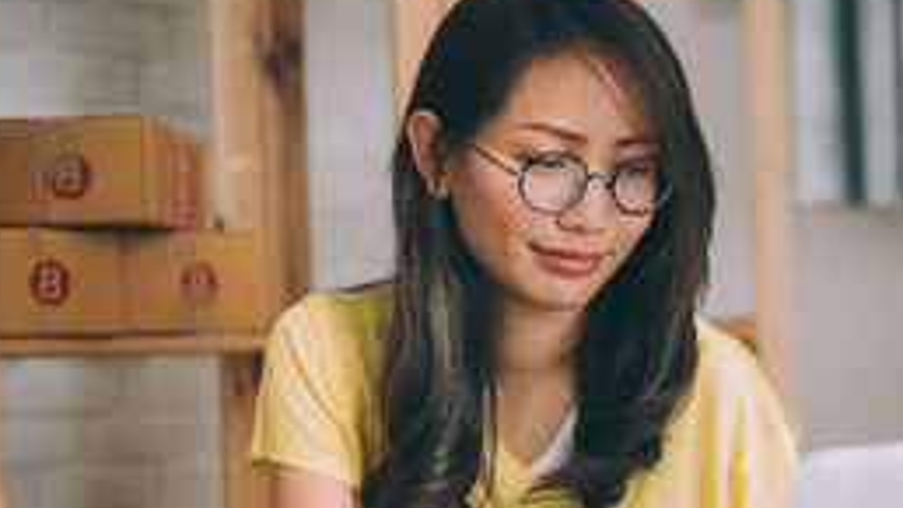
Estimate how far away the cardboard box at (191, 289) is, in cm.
208.2
